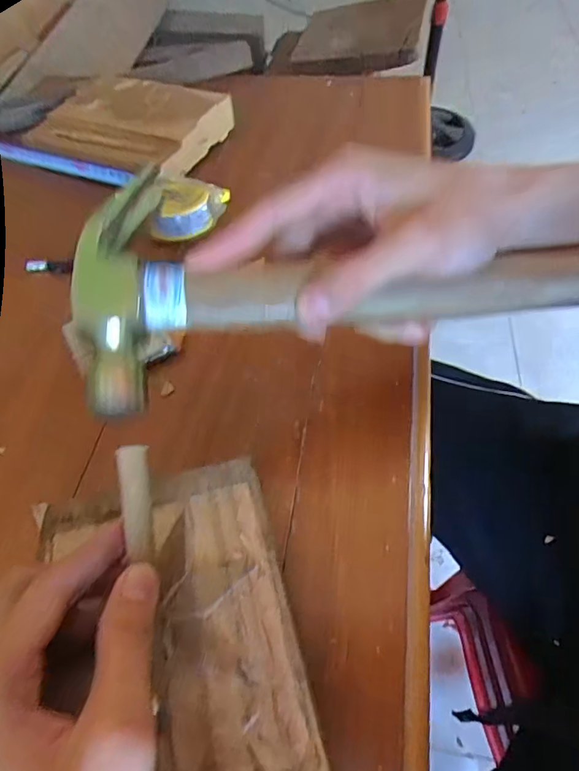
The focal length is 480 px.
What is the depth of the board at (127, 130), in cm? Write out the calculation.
Opposite edges: (22, 140), (232, 101)
True size: about 21.6 cm
Size in the image = sqrt((232 - 22)^2 + (140 - 101)^2) = 214 px
Distance = focal length * true size / size in the image = 480 * 21.6 / 214 = 48.4 cm
